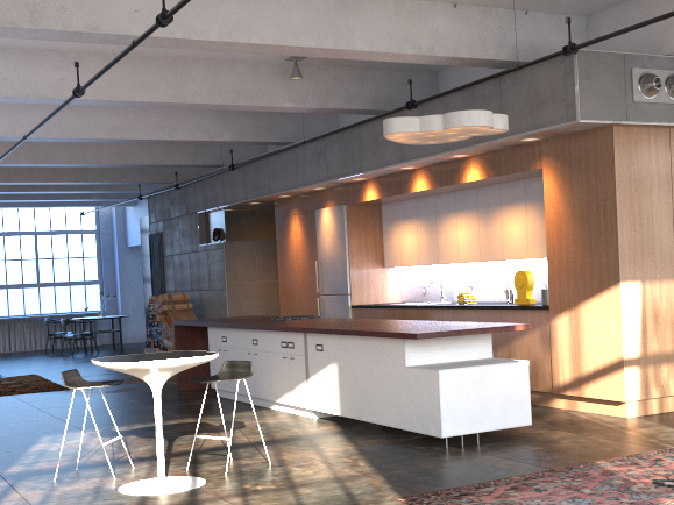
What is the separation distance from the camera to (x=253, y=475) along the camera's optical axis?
7.69 m

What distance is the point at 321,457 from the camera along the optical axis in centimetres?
826

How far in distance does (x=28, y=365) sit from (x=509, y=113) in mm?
13786

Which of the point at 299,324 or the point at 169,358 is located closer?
the point at 169,358

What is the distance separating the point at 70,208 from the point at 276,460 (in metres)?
20.0

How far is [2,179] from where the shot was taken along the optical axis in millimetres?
19126

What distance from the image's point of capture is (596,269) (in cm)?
961

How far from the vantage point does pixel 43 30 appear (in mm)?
8214

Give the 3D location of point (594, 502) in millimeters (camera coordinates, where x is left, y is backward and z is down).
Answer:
(-1556, -6091, 1510)

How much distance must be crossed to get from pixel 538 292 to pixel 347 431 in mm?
3300

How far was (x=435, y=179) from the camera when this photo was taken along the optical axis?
12.2 metres

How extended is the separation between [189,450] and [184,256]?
1058cm

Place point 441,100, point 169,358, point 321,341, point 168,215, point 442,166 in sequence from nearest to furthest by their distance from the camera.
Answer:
point 169,358 → point 321,341 → point 441,100 → point 442,166 → point 168,215

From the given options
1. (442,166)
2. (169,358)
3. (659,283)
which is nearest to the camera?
(169,358)

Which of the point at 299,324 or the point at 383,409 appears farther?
the point at 299,324

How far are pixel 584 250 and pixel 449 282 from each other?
3.82m

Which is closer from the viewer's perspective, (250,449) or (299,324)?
(250,449)

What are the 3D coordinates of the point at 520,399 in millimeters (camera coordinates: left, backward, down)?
(-1551, -8570, 1241)

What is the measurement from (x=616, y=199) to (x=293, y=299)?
7583 millimetres

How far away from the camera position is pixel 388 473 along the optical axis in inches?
293

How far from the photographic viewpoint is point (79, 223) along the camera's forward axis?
27.1 m

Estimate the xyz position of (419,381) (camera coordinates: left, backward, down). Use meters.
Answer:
(-0.69, -8.51, 1.07)

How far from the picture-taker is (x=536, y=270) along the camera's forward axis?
38.6 feet
